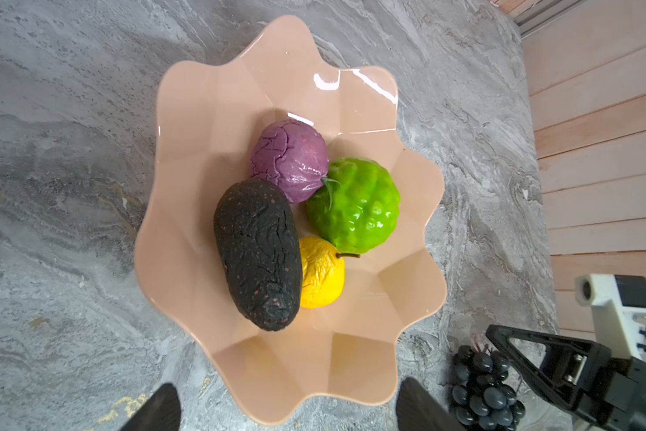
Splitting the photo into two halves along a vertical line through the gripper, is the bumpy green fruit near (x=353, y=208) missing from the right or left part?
left

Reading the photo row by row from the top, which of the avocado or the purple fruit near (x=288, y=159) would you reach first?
the purple fruit

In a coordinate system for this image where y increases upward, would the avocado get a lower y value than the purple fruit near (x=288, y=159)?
yes

